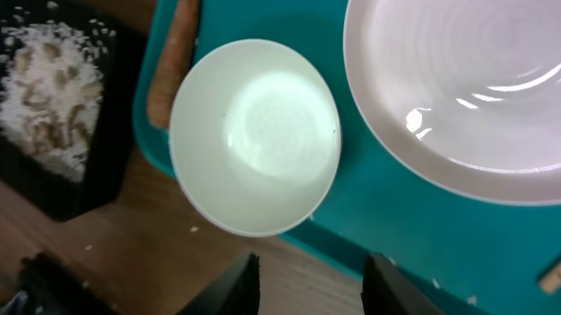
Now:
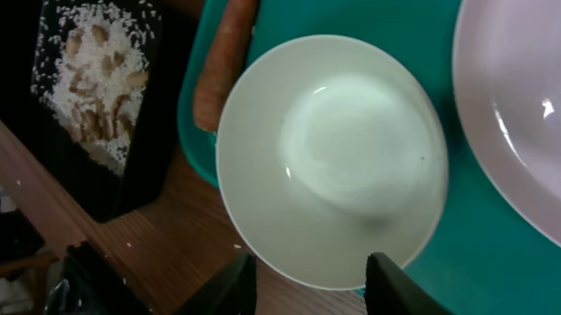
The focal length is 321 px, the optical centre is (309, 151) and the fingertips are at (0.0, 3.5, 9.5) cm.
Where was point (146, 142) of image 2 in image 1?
[104, 143]
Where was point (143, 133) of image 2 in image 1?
[101, 135]
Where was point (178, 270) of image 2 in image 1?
[140, 263]
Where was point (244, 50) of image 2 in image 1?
[189, 58]
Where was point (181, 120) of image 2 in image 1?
[137, 122]
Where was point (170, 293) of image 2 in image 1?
[133, 287]
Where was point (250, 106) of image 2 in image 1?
[196, 100]
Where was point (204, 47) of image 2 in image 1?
[154, 57]
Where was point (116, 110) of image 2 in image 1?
[72, 120]
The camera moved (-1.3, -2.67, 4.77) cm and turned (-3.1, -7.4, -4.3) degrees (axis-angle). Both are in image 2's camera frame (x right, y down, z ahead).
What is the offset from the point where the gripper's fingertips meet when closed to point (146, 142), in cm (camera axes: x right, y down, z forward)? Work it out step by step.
In image 1: (104, 143)
Lens distortion: small
Without the rotation = (104, 143) rotated by (3.1, 7.4, 4.3) degrees = (159, 114)
Parallax in y = 114 - 142 = -28 px
Pixels from centre = 114 - 151 = -37 px
Depth = (focal length * move down - pixels from centre * move ahead) / parallax = (321 * (-2.67) - (-37) * 4.77) / (-28) = (-857.07 - (-176.49)) / (-28) = -680.58 / (-28) = 24.3 cm
Right of the camera: about -12.5 cm
Down from the camera: about -0.7 cm
From the fingertips = (right, down, depth) - fingertips = (-12.5, -0.7, 24.3) - (0.0, 3.5, 9.5) = (-12.5, -4.2, 14.8) cm
Would closing now pinch that exact spot? no
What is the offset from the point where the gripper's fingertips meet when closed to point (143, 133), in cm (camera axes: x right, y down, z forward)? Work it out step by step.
In image 1: (101, 135)
Lens distortion: small
Without the rotation = (101, 135) rotated by (3.1, 7.4, 4.3) degrees = (157, 106)
Parallax in y = 106 - 133 = -27 px
Pixels from centre = 106 - 151 = -45 px
Depth = (focal length * move down - pixels from centre * move ahead) / parallax = (321 * (-2.67) - (-45) * 4.77) / (-27) = (-857.07 - (-214.65)) / (-27) = -642.42 / (-27) = 23.8 cm
Right of the camera = (x - centre x) * depth / focal length = (143 - 309) * 23.8 / 321 = -12.3 cm
Down from the camera = (y - centre y) * depth / focal length = (133 - 151) * 23.8 / 321 = -1.3 cm
From the fingertips = (right, down, depth) - fingertips = (-12.3, -1.3, 23.8) - (0.0, 3.5, 9.5) = (-12.3, -4.8, 14.3) cm
Would closing now pinch that exact spot? no
